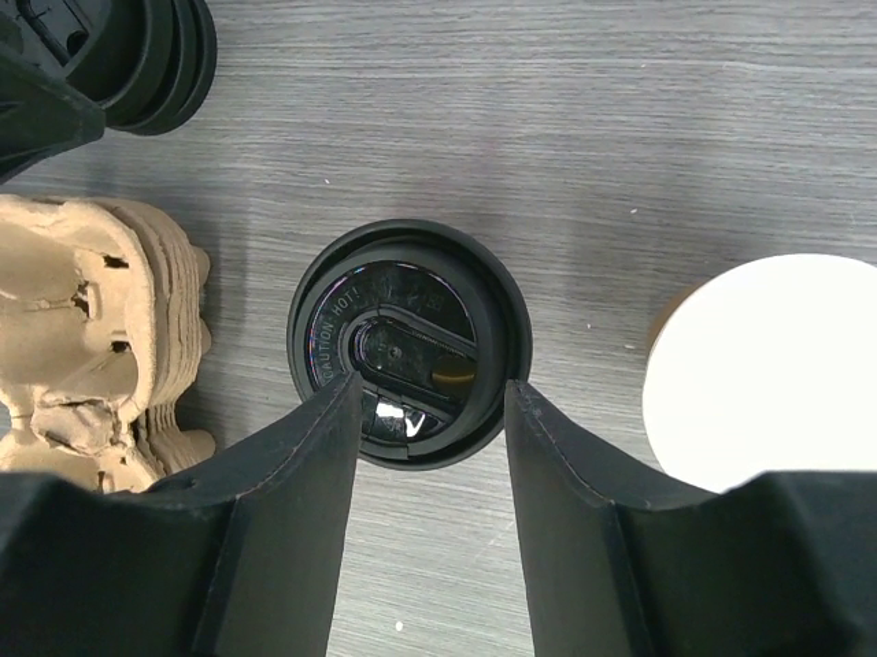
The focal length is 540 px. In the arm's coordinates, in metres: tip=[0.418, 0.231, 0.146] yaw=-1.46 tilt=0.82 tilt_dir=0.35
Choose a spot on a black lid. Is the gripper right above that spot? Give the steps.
Black lid: pixel (406, 304)
Spot straight below the gripper: (450, 377)
Gap right in the picture ≈ -0.015 m
Gap up in the picture ≈ 0.024 m
Picture right, in the arm's axes = (cos(yaw), sin(yaw)) = (cos(-1.46), sin(-1.46)) = (0.111, -0.994)
Picture up, in the arm's axes = (-sin(yaw), cos(yaw)) = (0.994, 0.111)
Move = gap right × picture right + gap up × picture up = -0.015 × (0.111, -0.994) + 0.024 × (0.994, 0.111) = (0.022, 0.018) m
Target = tip + move = (0.418, 0.231) + (0.022, 0.018) = (0.440, 0.249) m
Length of the move = √(0.022² + 0.018²) = 0.028 m
Lined up (within 0.02 m)? 0.028 ≥ 0.02, so no
